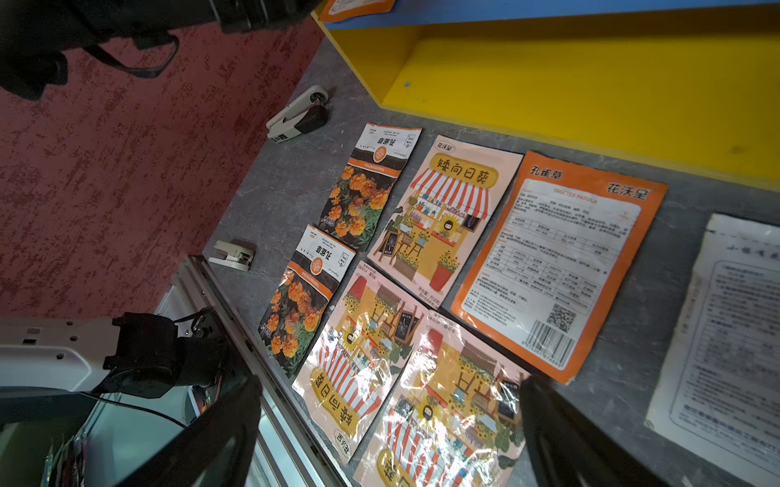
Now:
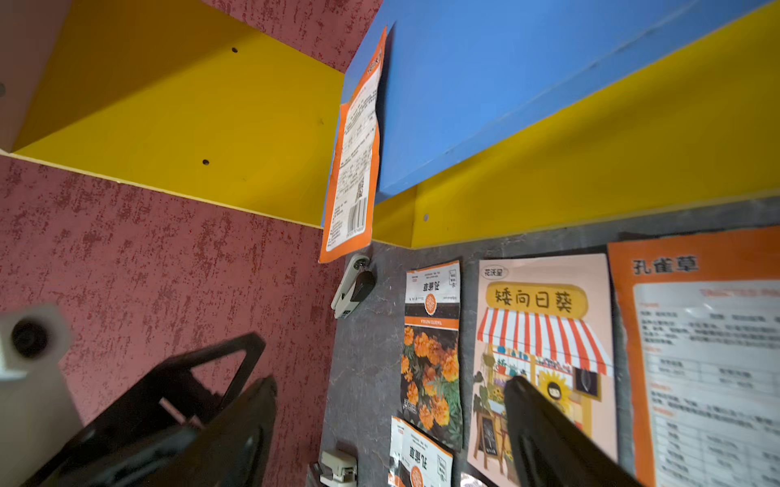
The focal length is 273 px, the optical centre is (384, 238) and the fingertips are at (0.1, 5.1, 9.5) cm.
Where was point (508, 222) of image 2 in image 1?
[474, 115]
